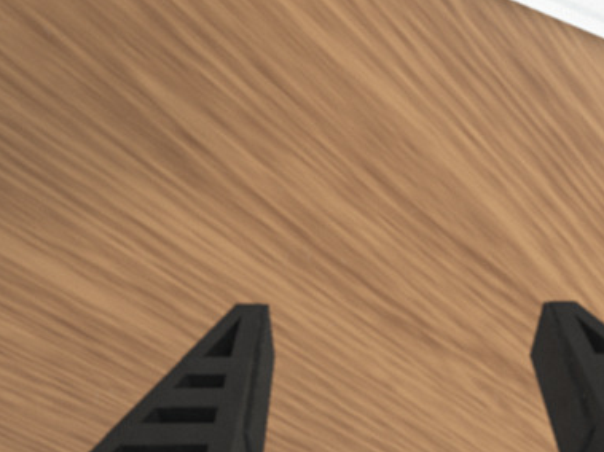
What's the z-distance of point (496, 277) from the camera? I need it in mm.
Answer: Around 306 mm.
How far is point (333, 268) from me, looking through this camera? I need it in mm.
Answer: It's about 306 mm away.
Estimate the camera's range to point (276, 319). I need it in mm.
Answer: Around 332 mm.
distance from camera to point (488, 174)? I need it in mm.
Answer: 265 mm, roughly.
I want the one farther from the camera, point (289, 83) or point (528, 395).
Answer: That would be point (528, 395).
